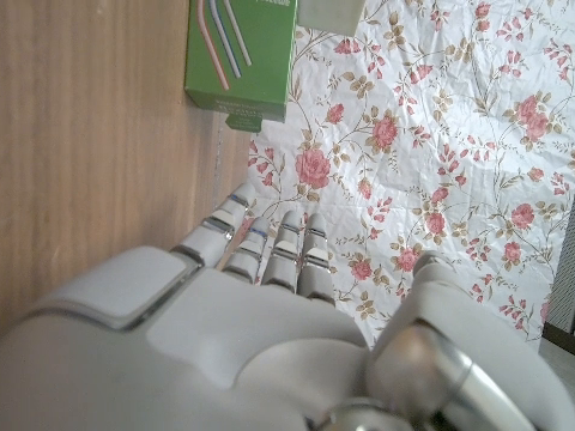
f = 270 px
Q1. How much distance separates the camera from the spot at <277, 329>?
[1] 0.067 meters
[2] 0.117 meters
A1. 1

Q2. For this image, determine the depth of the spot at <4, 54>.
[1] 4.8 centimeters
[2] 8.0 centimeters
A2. 2

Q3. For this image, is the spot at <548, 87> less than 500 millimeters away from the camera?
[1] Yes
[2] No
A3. 2

